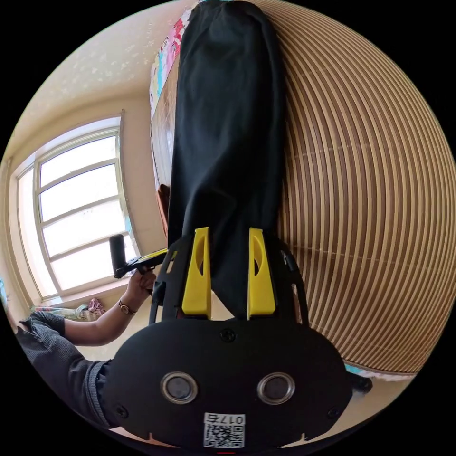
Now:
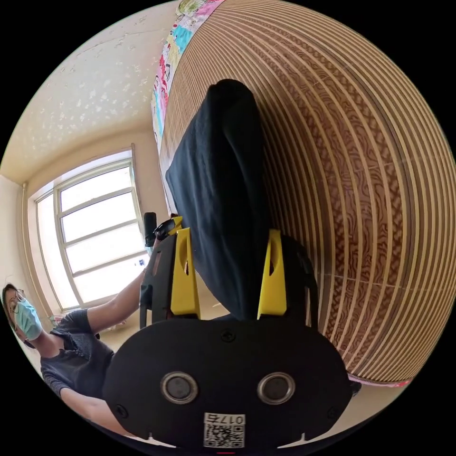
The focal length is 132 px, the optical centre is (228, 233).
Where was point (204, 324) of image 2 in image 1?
on the gripper
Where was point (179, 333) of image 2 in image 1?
on the gripper
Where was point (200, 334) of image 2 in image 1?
on the gripper
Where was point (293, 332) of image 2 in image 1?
on the gripper
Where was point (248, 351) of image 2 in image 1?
on the gripper
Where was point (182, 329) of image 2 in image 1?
on the gripper
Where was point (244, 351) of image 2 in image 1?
on the gripper
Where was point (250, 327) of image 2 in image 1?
on the gripper
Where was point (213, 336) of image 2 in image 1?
on the gripper
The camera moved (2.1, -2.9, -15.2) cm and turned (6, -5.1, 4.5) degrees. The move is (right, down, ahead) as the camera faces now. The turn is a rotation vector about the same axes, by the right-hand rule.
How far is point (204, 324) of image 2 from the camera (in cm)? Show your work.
Match in image 1: it moves with the camera, so can't triangulate
Depth by eye ≈ 4.7 cm
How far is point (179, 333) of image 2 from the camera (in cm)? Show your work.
Match in image 1: it moves with the camera, so can't triangulate
Depth by eye ≈ 4.3 cm
